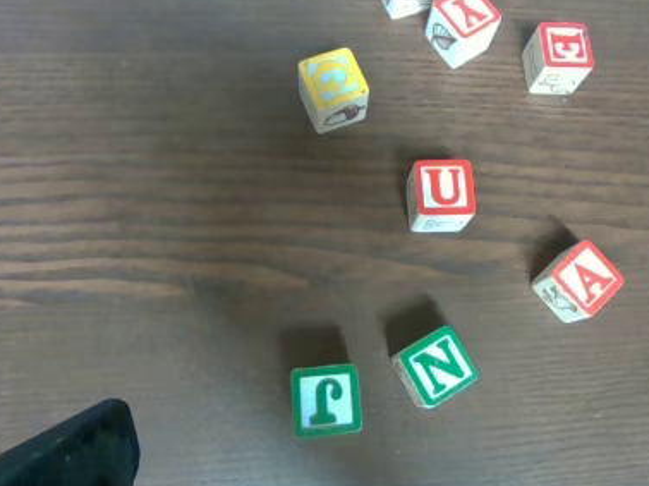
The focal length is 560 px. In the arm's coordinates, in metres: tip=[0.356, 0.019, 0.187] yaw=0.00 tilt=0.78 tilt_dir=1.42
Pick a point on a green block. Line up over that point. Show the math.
Green block: pixel (325, 383)
Spot straight below the gripper: (346, 422)
Offset right in the image ≈ -0.010 m
Offset up in the image ≈ 0.017 m
Image right, in the arm's axes = (cos(yaw), sin(yaw)) = (cos(0.00), sin(0.00)) = (1.000, 0.000)
Image up, in the arm's axes = (-sin(yaw), cos(yaw)) = (0.000, 1.000)
Move = offset right × image right + offset up × image up = -0.010 × (1.000, 0.000) + 0.017 × (0.000, 1.000) = (-0.010, 0.017) m
New position = tip + move = (0.356, 0.019) + (-0.010, 0.017) = (0.346, 0.036) m
Length of the move = √((-0.010)² + 0.017²) = 0.01972 m
Lined up to begin with (within 0.02 m)? 0.01972 < 0.02, so yes
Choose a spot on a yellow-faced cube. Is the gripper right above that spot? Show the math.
Yellow-faced cube: pixel (333, 86)
Spot straight below the gripper: (346, 422)
Offset right in the image ≈ -0.013 m
Offset up in the image ≈ 0.168 m
Image right, in the arm's axes = (cos(yaw), sin(yaw)) = (cos(0.00), sin(0.00)) = (1.000, 0.000)
Image up, in the arm's axes = (-sin(yaw), cos(yaw)) = (0.000, 1.000)
Move = offset right × image right + offset up × image up = -0.013 × (1.000, 0.000) + 0.168 × (0.000, 1.000) = (-0.013, 0.168) m
New position = tip + move = (0.356, 0.019) + (-0.013, 0.168) = (0.343, 0.187) m
Length of the move = √((-0.013)² + 0.168²) = 0.169 m
Lined up (within 0.02 m)? 0.169 ≥ 0.02, so no
